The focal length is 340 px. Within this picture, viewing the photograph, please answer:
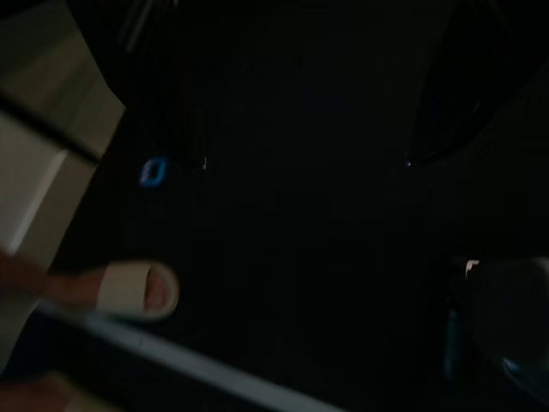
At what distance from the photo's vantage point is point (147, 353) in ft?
1.46

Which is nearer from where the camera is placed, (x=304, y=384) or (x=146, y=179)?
(x=304, y=384)

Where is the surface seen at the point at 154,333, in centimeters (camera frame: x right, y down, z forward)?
(-16.0, 16.2, 45.2)

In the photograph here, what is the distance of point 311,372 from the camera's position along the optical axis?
1.210 ft

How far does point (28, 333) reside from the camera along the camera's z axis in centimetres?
52.2

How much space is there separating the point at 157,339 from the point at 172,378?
0.181ft

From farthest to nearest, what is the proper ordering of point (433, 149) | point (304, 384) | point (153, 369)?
point (153, 369) → point (304, 384) → point (433, 149)

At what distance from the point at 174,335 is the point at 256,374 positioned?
0.411 feet

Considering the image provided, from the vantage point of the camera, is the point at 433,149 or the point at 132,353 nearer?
the point at 433,149

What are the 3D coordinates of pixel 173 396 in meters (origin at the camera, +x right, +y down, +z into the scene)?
(-0.124, 0.225, 0.413)

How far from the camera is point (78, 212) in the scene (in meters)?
0.60

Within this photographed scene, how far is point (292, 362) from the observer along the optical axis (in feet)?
1.24

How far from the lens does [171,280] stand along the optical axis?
18.65 inches

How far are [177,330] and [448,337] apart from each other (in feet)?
1.05

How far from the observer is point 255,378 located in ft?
1.27

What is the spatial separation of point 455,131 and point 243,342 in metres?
0.38

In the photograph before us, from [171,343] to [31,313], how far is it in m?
0.28

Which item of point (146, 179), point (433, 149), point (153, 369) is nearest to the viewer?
point (433, 149)

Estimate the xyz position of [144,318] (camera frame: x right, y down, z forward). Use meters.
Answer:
(-0.180, 0.146, 0.466)

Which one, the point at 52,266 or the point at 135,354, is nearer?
the point at 135,354

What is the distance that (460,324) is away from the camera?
0.34 metres

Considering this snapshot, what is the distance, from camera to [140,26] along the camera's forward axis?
0.201 ft

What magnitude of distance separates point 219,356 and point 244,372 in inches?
1.49
